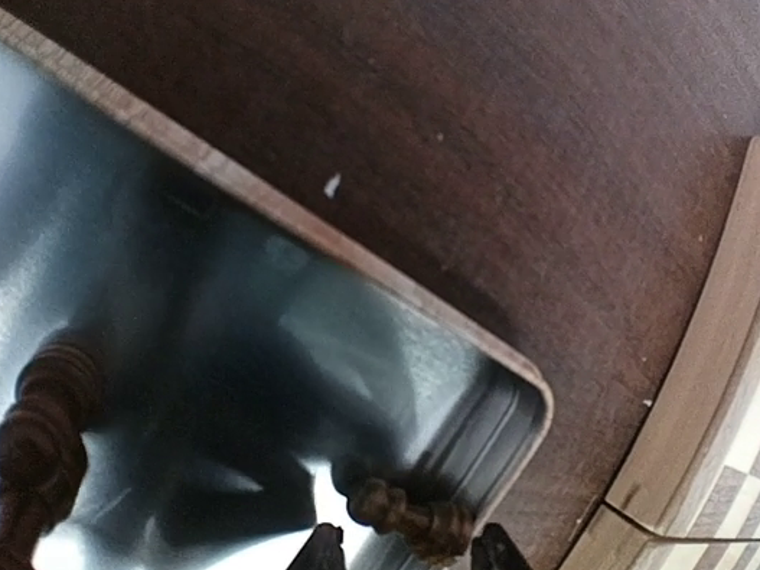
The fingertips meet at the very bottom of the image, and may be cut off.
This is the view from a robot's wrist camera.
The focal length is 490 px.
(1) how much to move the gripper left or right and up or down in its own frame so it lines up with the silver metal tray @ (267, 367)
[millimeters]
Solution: Go 26 mm left and 39 mm up.
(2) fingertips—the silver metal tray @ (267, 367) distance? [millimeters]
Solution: 48 mm away.
